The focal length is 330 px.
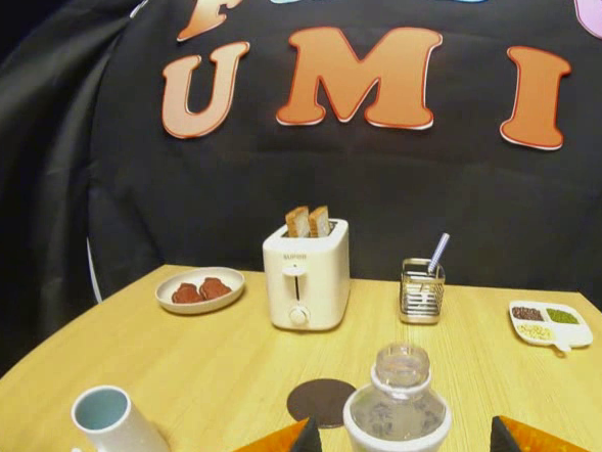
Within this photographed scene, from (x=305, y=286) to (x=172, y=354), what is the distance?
0.24m

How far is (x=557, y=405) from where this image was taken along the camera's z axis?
0.815 ft

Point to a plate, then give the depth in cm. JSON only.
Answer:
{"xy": [199, 290], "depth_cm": 65.5}

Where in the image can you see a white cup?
(116, 430)

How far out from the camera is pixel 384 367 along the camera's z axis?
0.14m

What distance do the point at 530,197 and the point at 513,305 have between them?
270mm

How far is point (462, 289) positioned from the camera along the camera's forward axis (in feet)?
2.08

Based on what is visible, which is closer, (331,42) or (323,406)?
(323,406)

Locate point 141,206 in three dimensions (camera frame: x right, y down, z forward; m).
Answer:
(-0.505, -0.093, 0.966)

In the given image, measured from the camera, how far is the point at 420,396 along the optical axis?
0.13 meters

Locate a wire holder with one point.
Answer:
(421, 290)

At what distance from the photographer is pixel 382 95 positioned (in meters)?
0.63

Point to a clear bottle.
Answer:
[403,378]

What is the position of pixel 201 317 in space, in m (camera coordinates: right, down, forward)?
(-0.186, 0.174, 0.568)

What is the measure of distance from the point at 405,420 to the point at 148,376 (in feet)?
1.28

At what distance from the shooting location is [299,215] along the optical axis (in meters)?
0.57

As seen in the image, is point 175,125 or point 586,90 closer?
point 586,90

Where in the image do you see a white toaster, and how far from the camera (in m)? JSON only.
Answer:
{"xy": [306, 274], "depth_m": 0.475}

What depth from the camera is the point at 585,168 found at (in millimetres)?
525

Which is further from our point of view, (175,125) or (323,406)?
(175,125)

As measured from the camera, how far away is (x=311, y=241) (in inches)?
19.15

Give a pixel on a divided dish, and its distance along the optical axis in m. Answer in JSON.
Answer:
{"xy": [551, 323], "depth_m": 0.417}

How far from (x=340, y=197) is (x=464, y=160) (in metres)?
0.27
